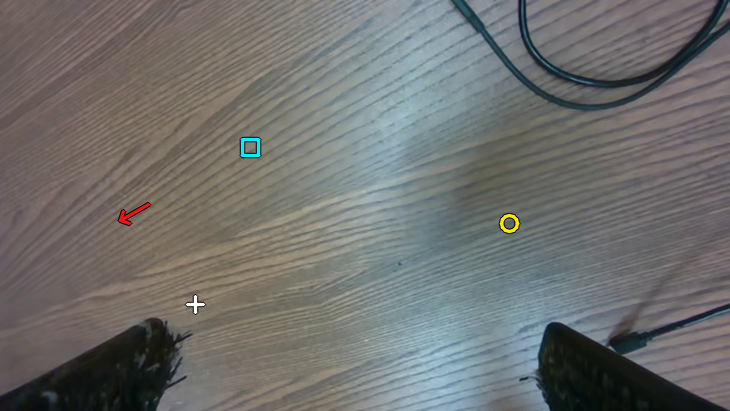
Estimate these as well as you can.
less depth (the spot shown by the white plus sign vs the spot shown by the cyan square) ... The spot shown by the cyan square.
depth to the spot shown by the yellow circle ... 30 cm.
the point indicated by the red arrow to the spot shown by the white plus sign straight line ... 12 cm.
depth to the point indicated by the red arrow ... 39 cm.
